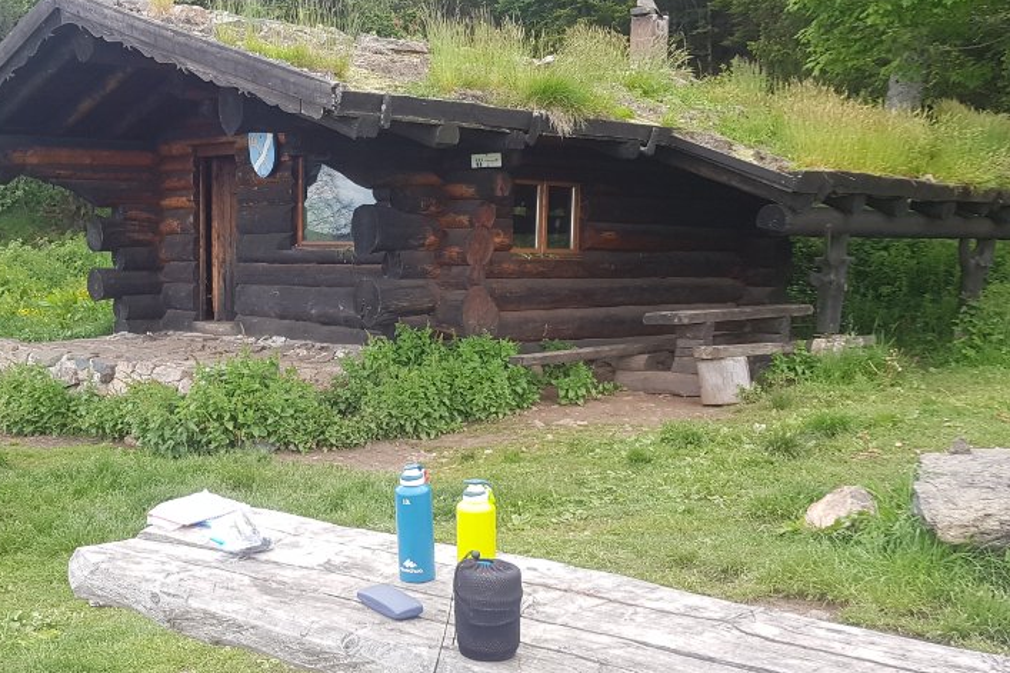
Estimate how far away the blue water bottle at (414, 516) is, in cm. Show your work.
Opposite edges: (412, 462), (417, 584)
True size ~ 33.7 cm
Size in the image = sqrt((417 - 412)**2 + (584 - 462)**2) = 122 px
Focal length ~ 1100 px
Depth = focal length * true size / size in the image = 1100 * 33.7 / 122 = 303.9 cm
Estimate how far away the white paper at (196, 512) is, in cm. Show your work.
Opposite edges: (147, 525), (232, 500)
True size ~ 30.3 cm
Size in the image = sqrt((232 - 147)**2 + (525 - 500)**2) = 89 px
Depth = focal length * true size / size in the image = 1100 * 30.3 / 89 = 374.5 cm
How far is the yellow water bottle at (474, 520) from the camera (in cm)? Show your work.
Opposite edges: (478, 478), (481, 558)
True size ~ 20.7 cm
Size in the image = sqrt((481 - 478)**2 + (558 - 478)**2) = 80 px
Depth = focal length * true size / size in the image = 1100 * 20.7 / 80 = 284.6 cm
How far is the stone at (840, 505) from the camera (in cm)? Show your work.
Opposite edges: (804, 521), (873, 496)
True size ~ 37.5 cm
Size in the image = sqrt((873 - 804)**2 + (521 - 496)**2) = 73 px
Depth = focal length * true size / size in the image = 1100 * 37.5 / 73 = 565.1 cm
